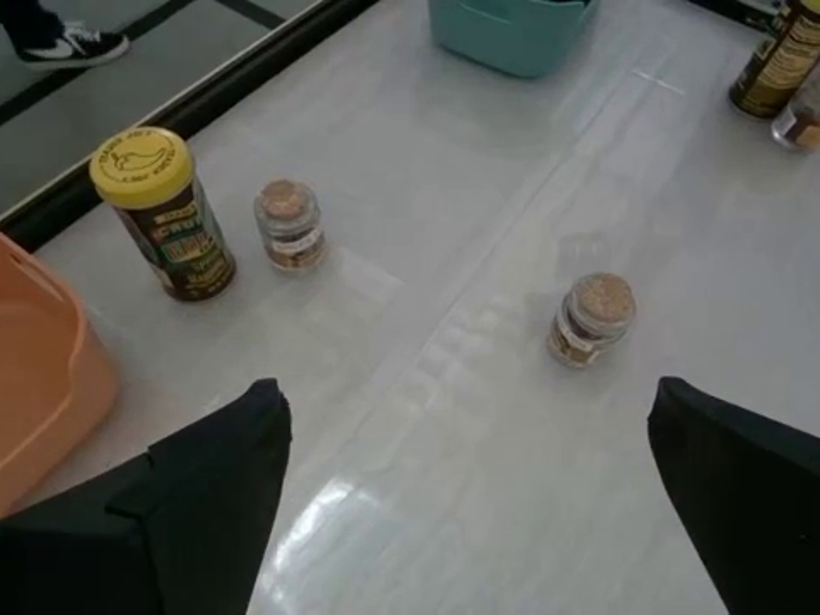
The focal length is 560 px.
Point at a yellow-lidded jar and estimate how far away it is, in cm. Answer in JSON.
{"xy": [166, 214], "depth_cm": 29.6}
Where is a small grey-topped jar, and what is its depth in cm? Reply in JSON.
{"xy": [595, 318], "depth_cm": 31.3}
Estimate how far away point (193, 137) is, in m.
0.441
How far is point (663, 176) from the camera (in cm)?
44.4
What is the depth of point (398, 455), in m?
0.326
